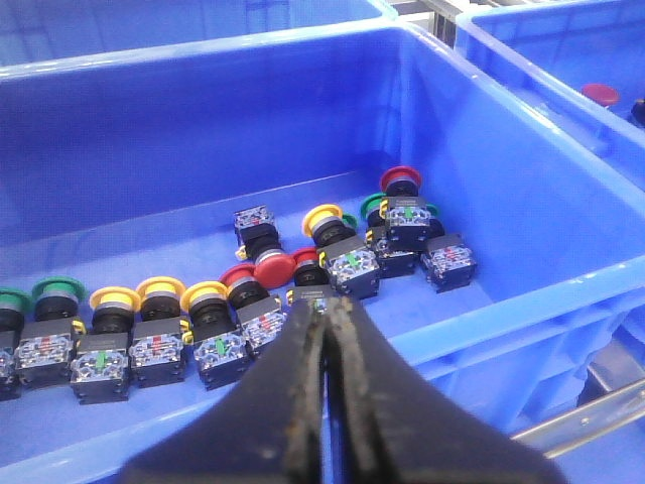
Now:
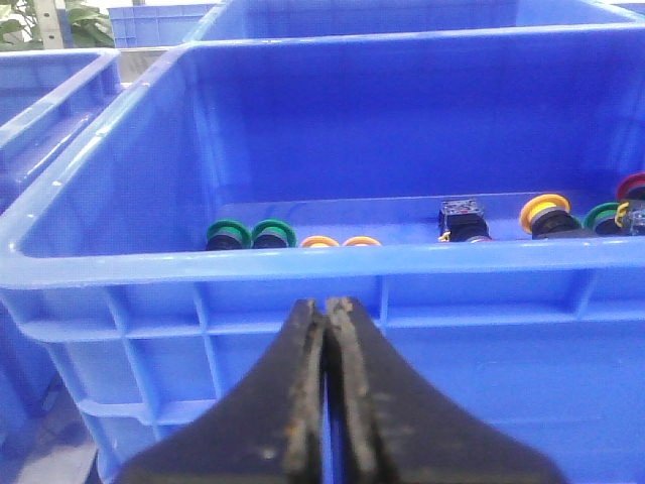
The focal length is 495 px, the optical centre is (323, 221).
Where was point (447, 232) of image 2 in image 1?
[243, 246]
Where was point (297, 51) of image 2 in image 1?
[38, 84]
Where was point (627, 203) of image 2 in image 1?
[386, 200]
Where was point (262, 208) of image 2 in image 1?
[42, 247]
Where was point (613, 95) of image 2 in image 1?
[370, 88]
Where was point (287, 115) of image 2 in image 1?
[45, 150]
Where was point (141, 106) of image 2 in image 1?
out of view
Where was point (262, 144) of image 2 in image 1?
[23, 183]
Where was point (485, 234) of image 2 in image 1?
[277, 245]
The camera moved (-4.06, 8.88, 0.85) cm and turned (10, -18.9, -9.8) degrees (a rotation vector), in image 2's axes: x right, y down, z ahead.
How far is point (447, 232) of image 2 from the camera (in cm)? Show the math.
Same point in image 1: (243, 246)
Lens distortion: small
Corrected for the turn = (243, 246) rotated by (-10, 18.9, 9.8) degrees = (397, 334)
Parallax in y = 334 - 232 = 102 px
Pixels from centre = 334 - 221 = 113 px
Depth = (focal length * move down - pixels from centre * move ahead) / parallax = (495 * 8.88 - 113 * 0.85) / 102 = (4395.6 - 96.05) / 102 = 4299.55 / 102 = 42.2 cm
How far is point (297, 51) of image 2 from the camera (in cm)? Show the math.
Same point in image 1: (38, 84)
Lens distortion: small
Corrected for the turn = (38, 84) rotated by (-10, 18.9, 9.8) degrees = (248, 157)
Parallax in y = 157 - 51 = 106 px
Pixels from centre = 157 - 221 = -64 px
Depth = (focal length * move down - pixels from centre * move ahead) / parallax = (495 * 8.88 - (-64) * 0.85) / 106 = (4395.6 - (-54.4)) / 106 = 4450 / 106 = 42.0 cm
